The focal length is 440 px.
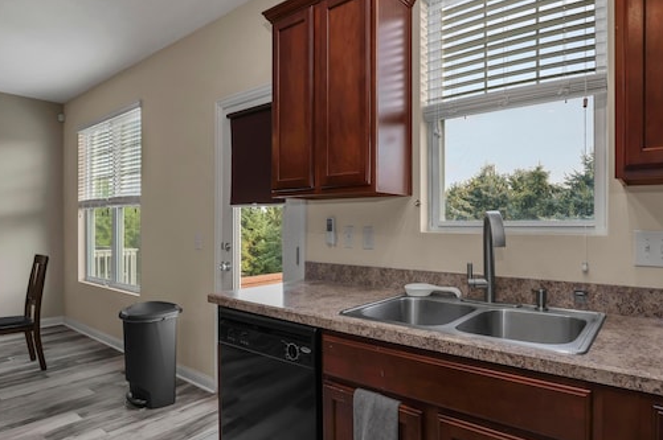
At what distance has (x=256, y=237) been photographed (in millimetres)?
3367

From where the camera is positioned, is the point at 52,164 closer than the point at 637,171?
No

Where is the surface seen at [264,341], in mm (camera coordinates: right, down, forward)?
(-279, 514, 1858)

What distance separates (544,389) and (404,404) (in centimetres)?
47

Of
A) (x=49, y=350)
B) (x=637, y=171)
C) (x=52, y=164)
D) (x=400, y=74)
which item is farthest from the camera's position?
(x=52, y=164)

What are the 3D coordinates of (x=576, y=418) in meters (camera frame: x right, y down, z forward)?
(0.62, 0.50, 1.05)

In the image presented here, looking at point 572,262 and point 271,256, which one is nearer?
point 572,262

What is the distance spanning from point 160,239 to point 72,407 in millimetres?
1425

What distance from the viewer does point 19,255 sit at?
17.9 feet

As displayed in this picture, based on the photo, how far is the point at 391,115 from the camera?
6.71 ft

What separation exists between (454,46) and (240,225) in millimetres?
2004

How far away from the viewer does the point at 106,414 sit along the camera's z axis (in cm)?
303

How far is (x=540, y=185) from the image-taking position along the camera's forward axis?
6.07ft

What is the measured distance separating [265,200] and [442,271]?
1.45m

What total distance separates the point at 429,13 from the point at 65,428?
3259 millimetres

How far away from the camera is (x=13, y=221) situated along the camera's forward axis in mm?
5431

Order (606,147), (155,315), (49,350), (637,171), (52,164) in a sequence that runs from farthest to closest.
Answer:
(52,164), (49,350), (155,315), (606,147), (637,171)

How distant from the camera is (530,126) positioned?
189 cm

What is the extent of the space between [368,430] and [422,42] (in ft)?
5.89

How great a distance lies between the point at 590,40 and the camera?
168 centimetres

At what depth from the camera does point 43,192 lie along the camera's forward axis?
18.6ft

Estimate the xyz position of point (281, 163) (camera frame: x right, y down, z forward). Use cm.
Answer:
(-27, -31, 240)
